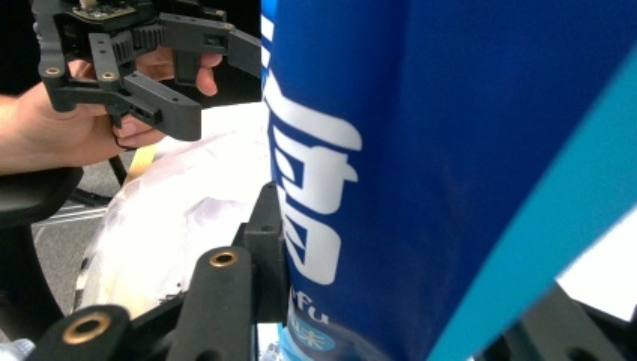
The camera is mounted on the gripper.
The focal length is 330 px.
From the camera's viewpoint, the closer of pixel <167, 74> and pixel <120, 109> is pixel <120, 109>.
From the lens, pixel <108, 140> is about 26.0 cm away.
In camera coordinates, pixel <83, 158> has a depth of 26.3 cm.
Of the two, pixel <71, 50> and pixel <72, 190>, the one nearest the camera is pixel <71, 50>.
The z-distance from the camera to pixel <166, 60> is 24.0 cm.
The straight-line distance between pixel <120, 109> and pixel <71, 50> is 5.4 cm.
